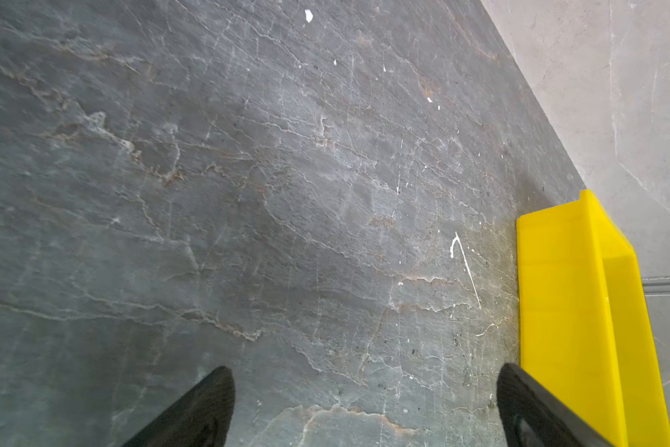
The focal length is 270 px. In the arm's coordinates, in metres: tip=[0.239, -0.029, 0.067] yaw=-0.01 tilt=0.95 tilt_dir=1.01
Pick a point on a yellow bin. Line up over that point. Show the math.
Yellow bin: at (588, 353)
Going straight down, the gripper lands at: (294, 368)
Gap right in the image: about 0.234 m
Gap up in the image: about -0.002 m
Image right, in the arm's axes = (cos(yaw), sin(yaw)) = (cos(-0.01), sin(-0.01)) = (1.000, -0.010)
Image up, in the arm's axes = (-sin(yaw), cos(yaw)) = (0.010, 1.000)
Move = gap right * image right + gap up * image up = 0.234 * (1.000, -0.010) + (-0.002) * (0.010, 1.000) = (0.234, -0.004) m
New position = tip + move = (0.239, -0.029) + (0.234, -0.004) = (0.473, -0.033) m
Length of the move = sqrt(0.234^2 + (-0.004)^2) = 0.234 m
Lined up already (within 0.02 m)? 0.234 >= 0.02, so no
